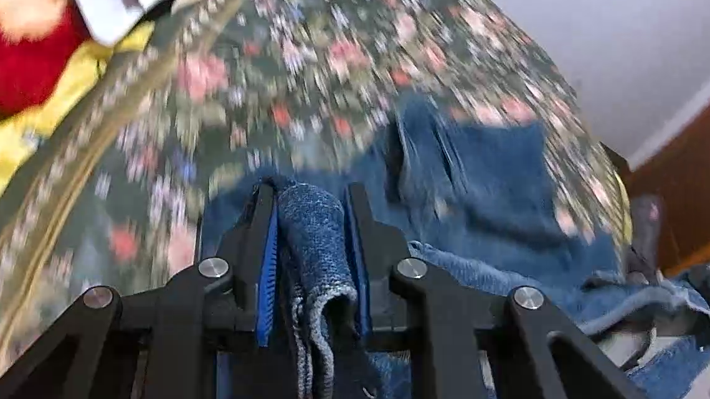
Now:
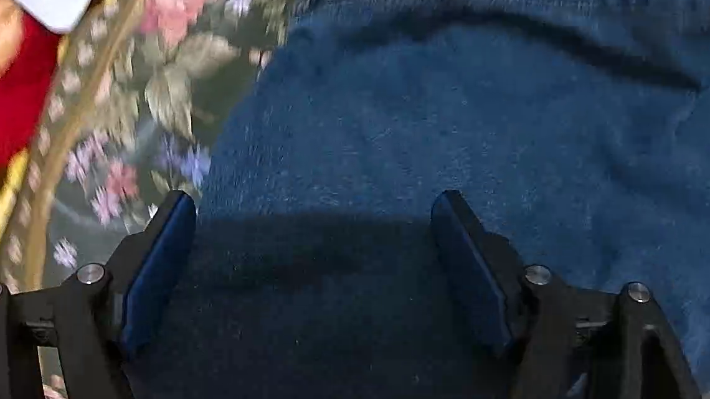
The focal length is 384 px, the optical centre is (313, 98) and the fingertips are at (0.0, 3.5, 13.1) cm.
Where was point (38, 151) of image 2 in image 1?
[90, 121]
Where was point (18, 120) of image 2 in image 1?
[33, 81]
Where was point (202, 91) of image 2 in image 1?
[205, 137]
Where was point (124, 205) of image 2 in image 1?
[148, 177]
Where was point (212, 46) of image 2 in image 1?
[217, 114]
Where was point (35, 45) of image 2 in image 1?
[64, 33]
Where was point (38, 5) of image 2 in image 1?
[88, 9]
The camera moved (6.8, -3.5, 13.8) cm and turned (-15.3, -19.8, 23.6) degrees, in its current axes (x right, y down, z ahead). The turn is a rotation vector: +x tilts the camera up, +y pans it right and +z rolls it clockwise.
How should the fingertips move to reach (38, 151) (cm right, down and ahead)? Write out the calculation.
In image 1: (90, 121)
Lens distortion: too large to triangulate
Depth ~ 15.5 cm
Right of the camera ~ -13.8 cm
Down from the camera ~ 2.7 cm
Offset = (right, down, depth) - fingertips = (-13.8, 2.7, 15.5) - (0.0, 3.5, 13.1) = (-13.8, -0.8, 2.4) cm
Would closing now pinch that exact spot? no
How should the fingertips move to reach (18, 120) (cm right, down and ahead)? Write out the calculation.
In image 1: (33, 81)
Lens distortion: too large to triangulate
Depth ~ 23.4 cm
Right of the camera ~ -23.0 cm
Down from the camera ~ 1.7 cm
Offset = (right, down, depth) - fingertips = (-23.0, 1.7, 23.4) - (0.0, 3.5, 13.1) = (-23.0, -1.8, 10.3) cm
Would closing now pinch that exact spot? no
